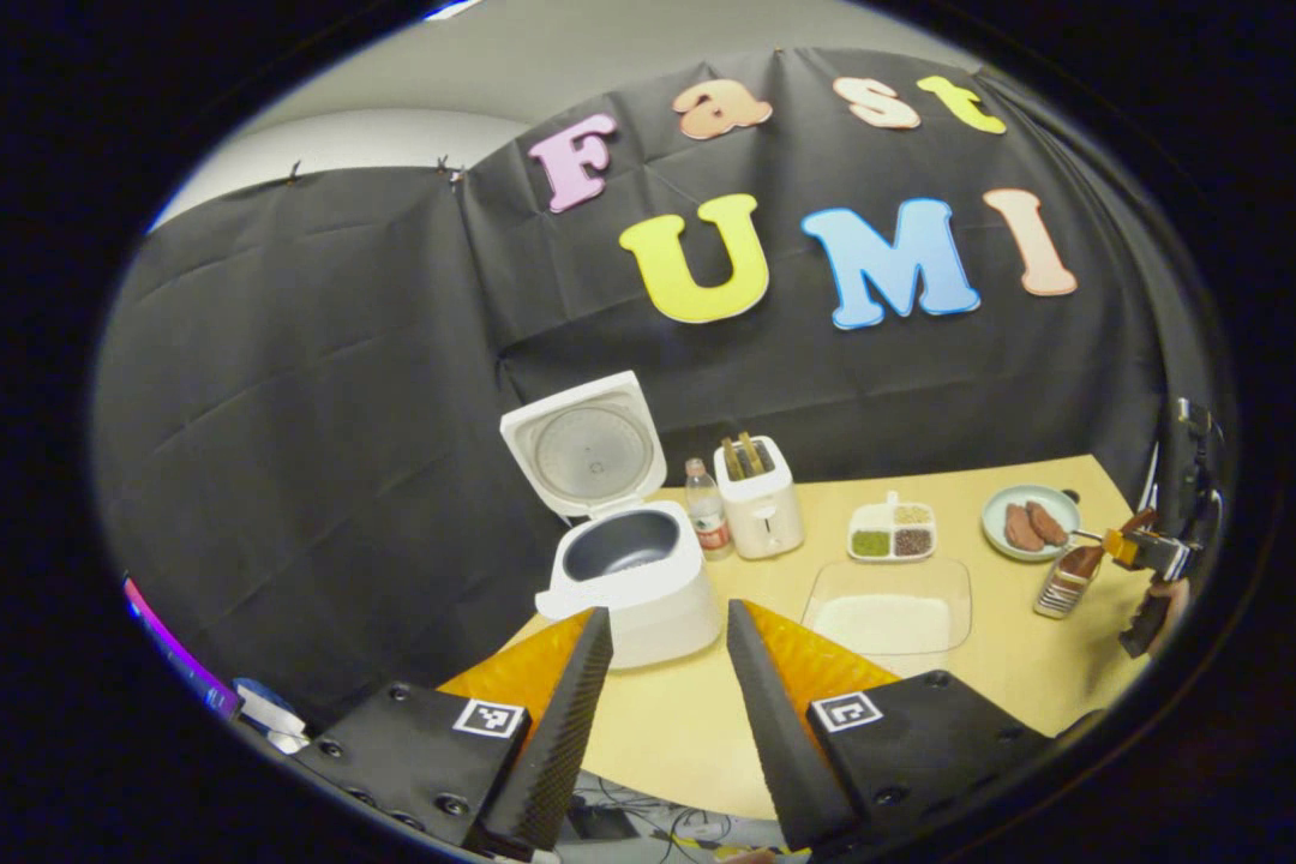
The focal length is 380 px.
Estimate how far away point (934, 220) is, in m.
0.565
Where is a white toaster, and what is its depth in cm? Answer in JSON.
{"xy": [757, 499], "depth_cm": 67.5}
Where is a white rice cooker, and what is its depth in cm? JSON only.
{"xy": [639, 588], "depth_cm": 48.0}
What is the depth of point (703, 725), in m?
0.393
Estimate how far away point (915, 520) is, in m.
0.641
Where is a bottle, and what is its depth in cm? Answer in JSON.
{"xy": [708, 510], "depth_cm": 74.3}
